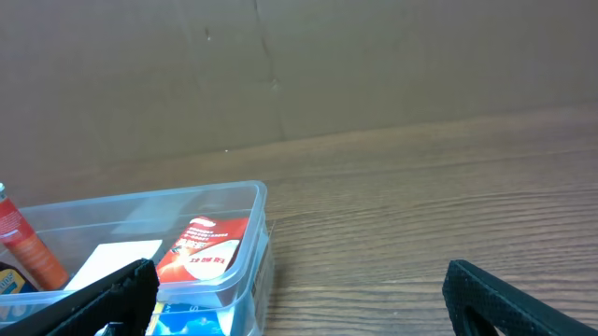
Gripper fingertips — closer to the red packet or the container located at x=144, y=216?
the red packet
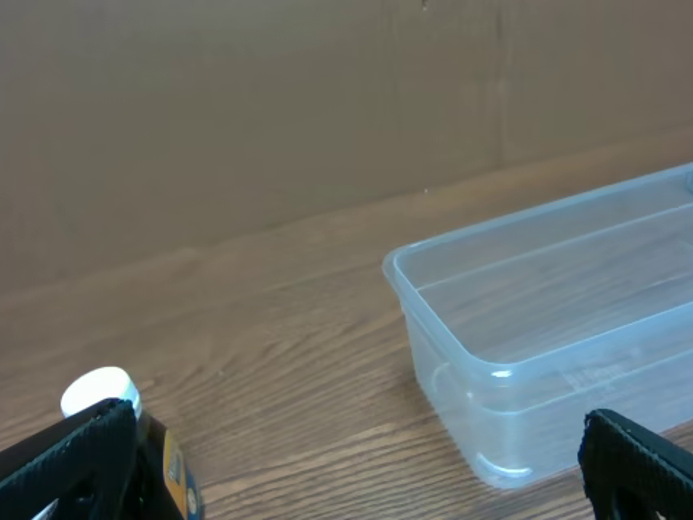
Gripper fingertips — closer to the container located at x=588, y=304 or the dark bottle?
the dark bottle
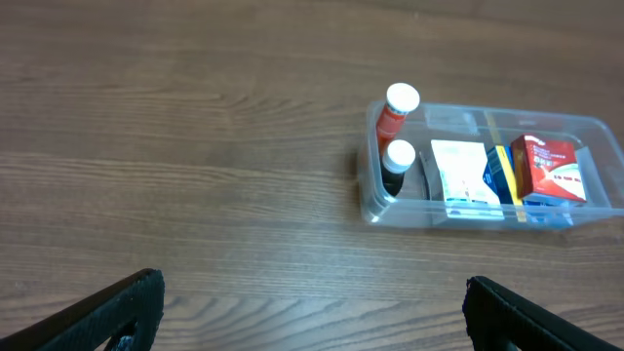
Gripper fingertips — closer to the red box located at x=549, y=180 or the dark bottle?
the dark bottle
